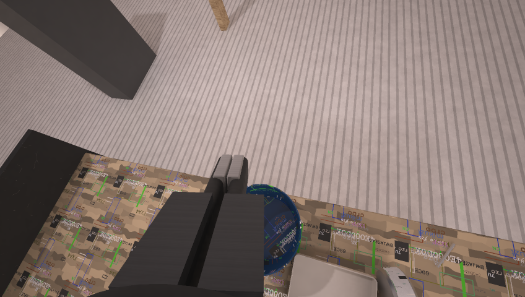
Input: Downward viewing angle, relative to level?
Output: about 65°
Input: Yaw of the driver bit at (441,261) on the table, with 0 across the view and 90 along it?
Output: about 44°
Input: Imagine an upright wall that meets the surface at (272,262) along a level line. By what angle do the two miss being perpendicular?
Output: about 79°
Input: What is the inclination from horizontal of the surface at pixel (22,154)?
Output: about 90°
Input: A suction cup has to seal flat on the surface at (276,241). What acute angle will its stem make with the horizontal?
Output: about 90°
